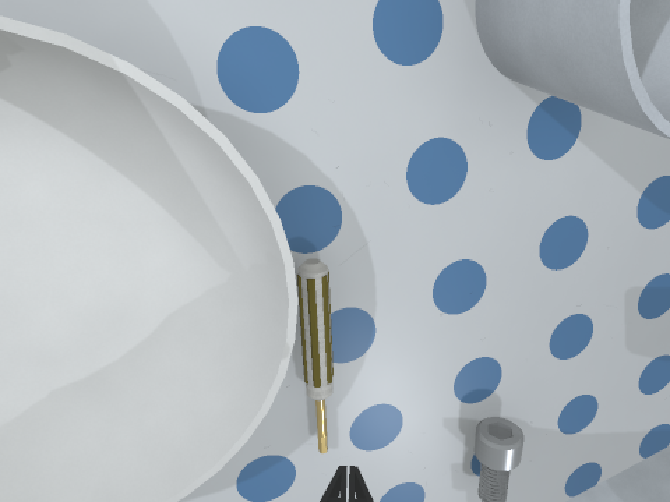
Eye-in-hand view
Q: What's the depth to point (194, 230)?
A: 17.8 cm
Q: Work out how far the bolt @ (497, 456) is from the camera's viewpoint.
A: 25.1 cm
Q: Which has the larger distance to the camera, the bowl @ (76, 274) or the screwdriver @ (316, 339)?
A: the screwdriver
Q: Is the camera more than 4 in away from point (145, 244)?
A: yes
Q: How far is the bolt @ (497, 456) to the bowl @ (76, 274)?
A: 21.5 cm
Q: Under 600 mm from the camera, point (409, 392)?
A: yes
